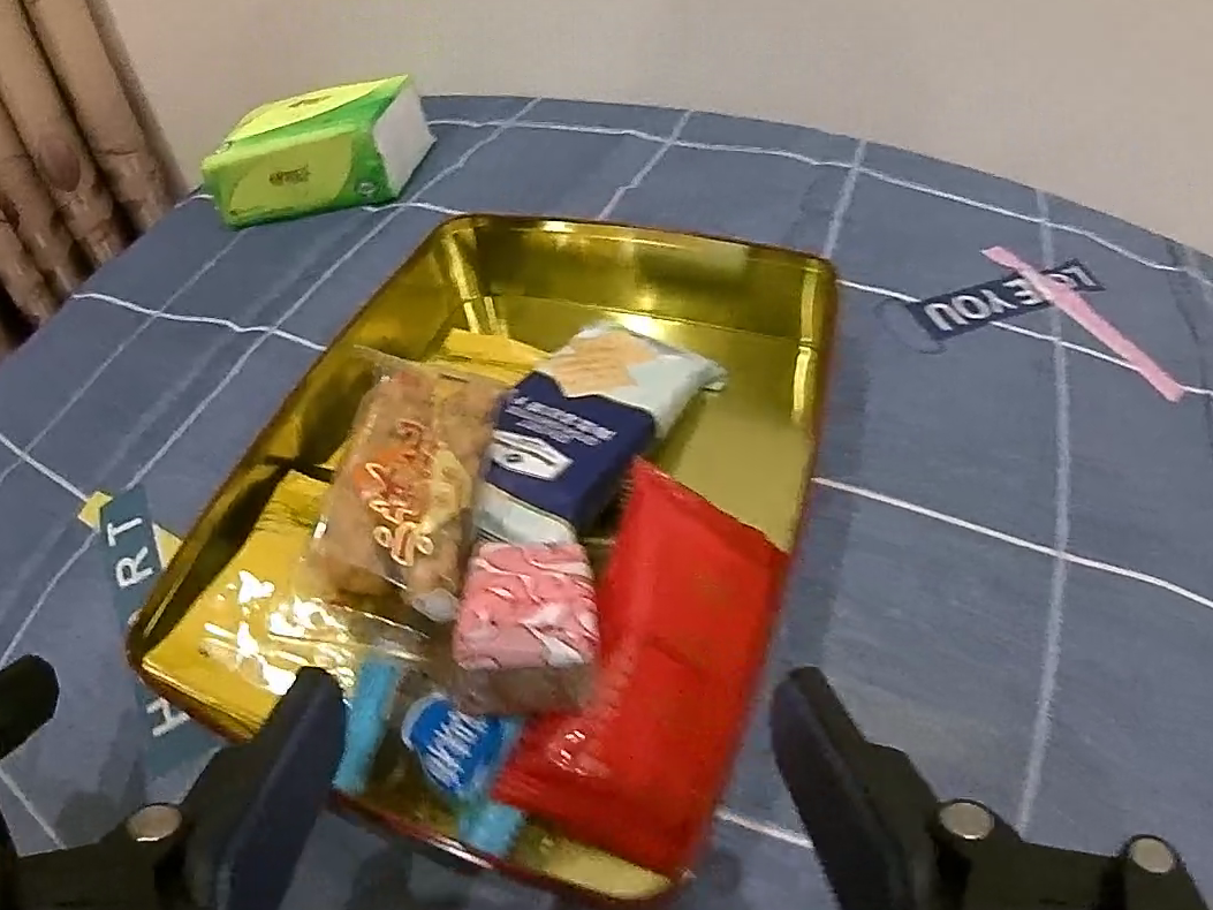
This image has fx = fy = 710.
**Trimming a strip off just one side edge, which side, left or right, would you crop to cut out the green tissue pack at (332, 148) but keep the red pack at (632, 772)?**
left

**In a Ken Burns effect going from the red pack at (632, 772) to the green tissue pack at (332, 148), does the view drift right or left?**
left

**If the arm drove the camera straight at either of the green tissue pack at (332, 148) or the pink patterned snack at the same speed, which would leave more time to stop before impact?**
the green tissue pack

